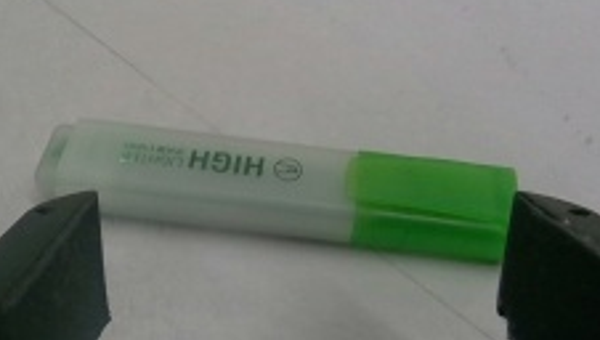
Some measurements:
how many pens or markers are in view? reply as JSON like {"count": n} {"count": 1}
Which one is closer up, the highlighter at (x=274, y=189) or the point at (x=346, y=126)? Reply in plain English. The highlighter at (x=274, y=189) is closest.
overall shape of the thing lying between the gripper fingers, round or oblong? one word Oblong
Distance of the highlighter at (x=274, y=189) relative to the point at (x=346, y=126)? Reply in plain English. Looks like 4.2cm.
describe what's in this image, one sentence A highlighter with a pale translucent body and a green cap lies on a light grey surface between two dark gripper fingers.
